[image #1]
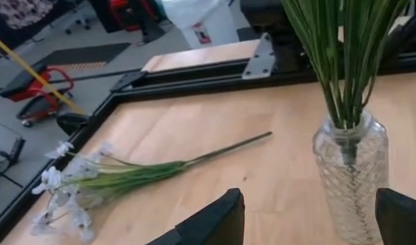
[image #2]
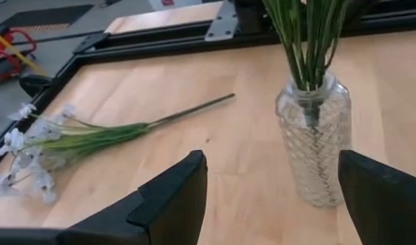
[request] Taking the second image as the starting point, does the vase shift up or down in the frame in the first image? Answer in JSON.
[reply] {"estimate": "down"}
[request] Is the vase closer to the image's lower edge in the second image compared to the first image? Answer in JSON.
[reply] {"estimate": "no"}
